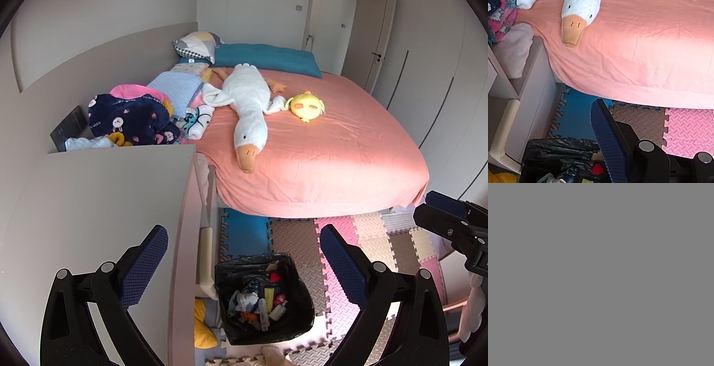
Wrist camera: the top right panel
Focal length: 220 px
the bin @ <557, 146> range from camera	79.1 cm
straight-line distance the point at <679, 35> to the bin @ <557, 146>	60.2 cm
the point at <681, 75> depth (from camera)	81.9 cm
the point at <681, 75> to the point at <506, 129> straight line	66.5 cm
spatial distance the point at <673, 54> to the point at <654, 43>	8.5 cm
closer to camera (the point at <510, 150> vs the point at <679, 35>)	The point at <510, 150>
